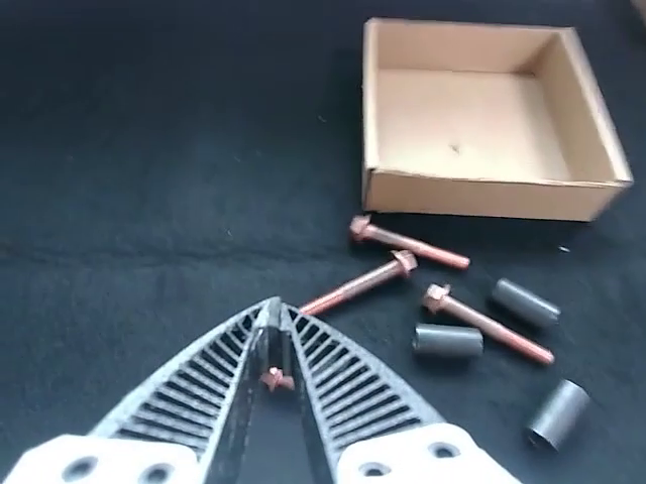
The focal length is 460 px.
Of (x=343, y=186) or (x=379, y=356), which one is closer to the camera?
(x=379, y=356)

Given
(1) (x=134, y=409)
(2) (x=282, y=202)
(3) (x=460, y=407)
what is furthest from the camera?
(2) (x=282, y=202)

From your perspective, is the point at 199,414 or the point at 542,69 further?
the point at 542,69

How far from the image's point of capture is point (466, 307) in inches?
9.96

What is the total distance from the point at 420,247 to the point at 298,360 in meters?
0.184

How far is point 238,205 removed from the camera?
0.298m

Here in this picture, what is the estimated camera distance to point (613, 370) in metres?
0.246

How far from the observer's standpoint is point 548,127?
1.051 feet

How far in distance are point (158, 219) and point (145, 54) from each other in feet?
0.454

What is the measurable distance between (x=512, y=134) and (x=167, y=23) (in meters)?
0.275

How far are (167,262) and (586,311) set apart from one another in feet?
0.804

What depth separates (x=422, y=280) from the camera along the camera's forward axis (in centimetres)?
27.0

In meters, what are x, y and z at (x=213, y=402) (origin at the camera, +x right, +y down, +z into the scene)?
(-0.019, 0.032, 0.089)

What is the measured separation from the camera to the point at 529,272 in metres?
0.275

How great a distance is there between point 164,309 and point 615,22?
1.477 ft

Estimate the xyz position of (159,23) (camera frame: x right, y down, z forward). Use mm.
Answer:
(-122, -168, 363)

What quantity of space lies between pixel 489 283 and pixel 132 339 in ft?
0.666

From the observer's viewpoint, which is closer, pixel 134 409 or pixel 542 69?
pixel 134 409

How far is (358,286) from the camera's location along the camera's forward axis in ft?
0.842

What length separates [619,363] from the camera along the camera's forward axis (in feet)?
0.813

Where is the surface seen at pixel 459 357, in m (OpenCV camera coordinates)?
(0.077, 0.064, 0.243)

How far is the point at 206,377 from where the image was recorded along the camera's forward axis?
0.096 meters

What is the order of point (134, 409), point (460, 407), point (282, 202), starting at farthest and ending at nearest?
point (282, 202) > point (460, 407) > point (134, 409)
